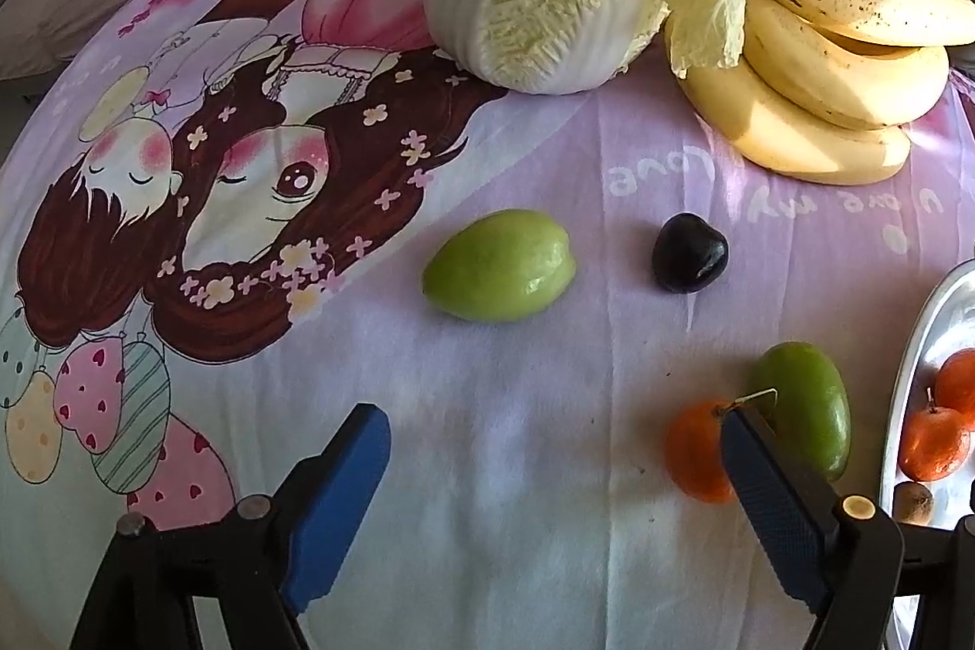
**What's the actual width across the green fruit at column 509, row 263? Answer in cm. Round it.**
4 centimetres

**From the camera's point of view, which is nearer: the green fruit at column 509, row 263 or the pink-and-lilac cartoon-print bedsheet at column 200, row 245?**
the green fruit

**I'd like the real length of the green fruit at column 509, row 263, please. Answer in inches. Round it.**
2 inches

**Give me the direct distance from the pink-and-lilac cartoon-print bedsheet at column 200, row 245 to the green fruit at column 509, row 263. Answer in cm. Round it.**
16 centimetres

